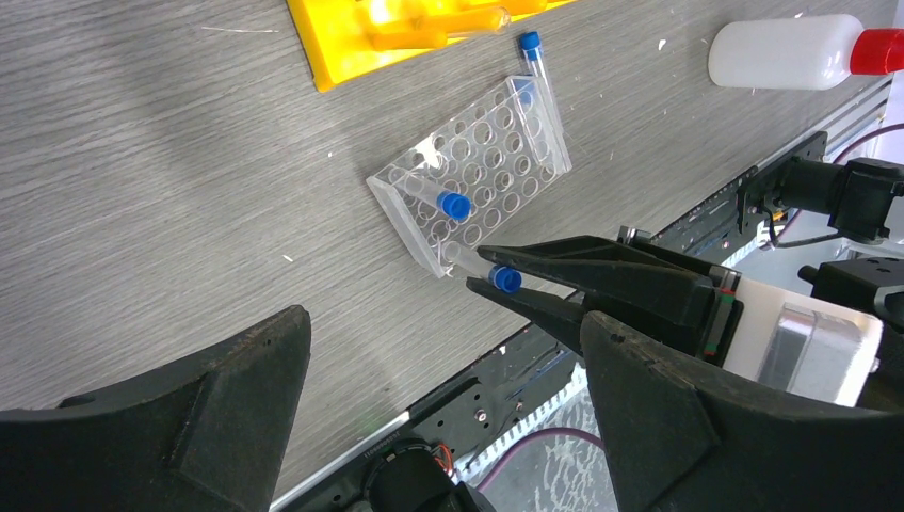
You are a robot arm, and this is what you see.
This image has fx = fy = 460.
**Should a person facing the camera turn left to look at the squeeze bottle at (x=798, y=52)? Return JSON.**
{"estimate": "yes"}

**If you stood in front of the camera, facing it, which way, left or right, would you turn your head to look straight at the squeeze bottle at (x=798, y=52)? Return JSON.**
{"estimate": "left"}

